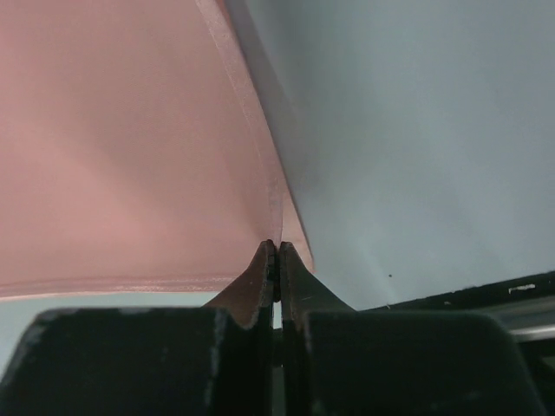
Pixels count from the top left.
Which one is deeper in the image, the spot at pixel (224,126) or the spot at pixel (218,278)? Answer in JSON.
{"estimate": "spot at pixel (218,278)"}
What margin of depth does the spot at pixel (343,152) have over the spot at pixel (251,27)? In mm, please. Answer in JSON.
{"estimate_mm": 23}
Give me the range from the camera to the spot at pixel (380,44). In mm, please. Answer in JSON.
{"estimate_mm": 137}
